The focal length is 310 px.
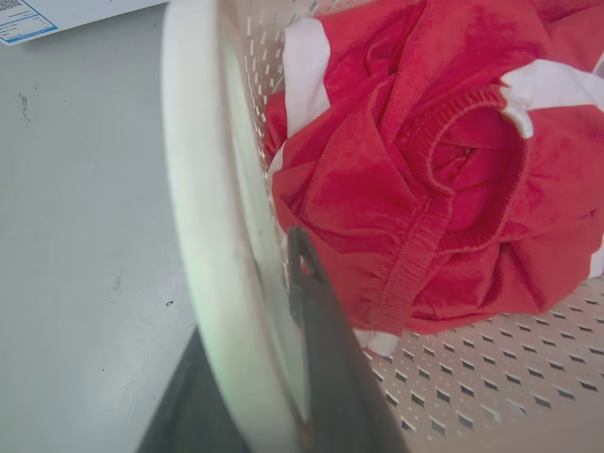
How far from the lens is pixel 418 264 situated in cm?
18.0

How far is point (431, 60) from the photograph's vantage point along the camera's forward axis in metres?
0.182

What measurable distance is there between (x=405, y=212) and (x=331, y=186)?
1.92 inches

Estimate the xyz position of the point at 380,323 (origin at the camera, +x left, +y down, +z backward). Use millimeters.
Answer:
(-45, 55, -179)

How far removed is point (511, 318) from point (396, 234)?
10.8cm

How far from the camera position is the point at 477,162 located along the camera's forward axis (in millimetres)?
193

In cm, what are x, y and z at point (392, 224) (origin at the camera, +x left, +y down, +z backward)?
(-5.6, -0.1, -19.5)

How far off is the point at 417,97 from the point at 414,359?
0.514 feet

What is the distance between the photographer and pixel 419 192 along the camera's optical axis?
19.3 centimetres

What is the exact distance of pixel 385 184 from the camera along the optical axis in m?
0.193

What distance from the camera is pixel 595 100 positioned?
7.04 inches

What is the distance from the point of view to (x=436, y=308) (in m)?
0.209

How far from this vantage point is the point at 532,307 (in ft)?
0.675

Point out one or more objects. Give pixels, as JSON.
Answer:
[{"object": "white loop handle", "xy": [195, 189]}]

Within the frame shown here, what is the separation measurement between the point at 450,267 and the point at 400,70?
0.410 ft
